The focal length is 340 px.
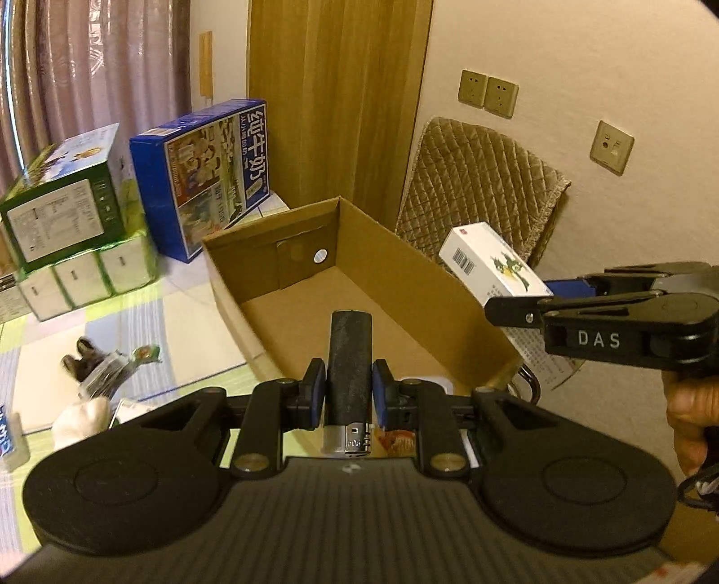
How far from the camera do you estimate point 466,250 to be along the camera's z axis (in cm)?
21.4

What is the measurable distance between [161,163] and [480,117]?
722mm

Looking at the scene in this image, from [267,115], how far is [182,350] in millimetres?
527

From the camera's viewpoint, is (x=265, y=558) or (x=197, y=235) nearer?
(x=265, y=558)

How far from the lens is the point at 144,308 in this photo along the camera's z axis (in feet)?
1.488

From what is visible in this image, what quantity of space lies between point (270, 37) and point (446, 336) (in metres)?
0.658

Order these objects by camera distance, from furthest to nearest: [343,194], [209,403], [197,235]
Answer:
[343,194] > [197,235] > [209,403]

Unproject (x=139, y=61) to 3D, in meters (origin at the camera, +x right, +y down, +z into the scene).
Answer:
(-0.863, -0.915, 0.933)

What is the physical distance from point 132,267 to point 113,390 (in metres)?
0.207

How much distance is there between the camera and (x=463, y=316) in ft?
1.190

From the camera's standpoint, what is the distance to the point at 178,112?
1.161 metres

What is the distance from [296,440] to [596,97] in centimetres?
78.8

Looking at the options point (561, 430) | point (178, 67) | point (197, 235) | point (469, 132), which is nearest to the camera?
point (561, 430)

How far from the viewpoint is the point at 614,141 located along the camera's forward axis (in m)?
0.466

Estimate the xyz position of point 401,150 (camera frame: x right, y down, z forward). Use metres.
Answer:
(0.153, -0.409, 0.952)

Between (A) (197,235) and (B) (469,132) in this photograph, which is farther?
(B) (469,132)

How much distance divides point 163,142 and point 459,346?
48.7 centimetres

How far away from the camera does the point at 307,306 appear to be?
49.2cm

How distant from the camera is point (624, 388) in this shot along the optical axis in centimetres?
58.4

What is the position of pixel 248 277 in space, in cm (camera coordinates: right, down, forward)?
(-14.4, -1.2, 46.0)

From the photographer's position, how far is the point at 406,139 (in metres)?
0.933

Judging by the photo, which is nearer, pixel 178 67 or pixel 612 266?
pixel 612 266

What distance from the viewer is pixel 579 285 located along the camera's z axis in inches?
7.24
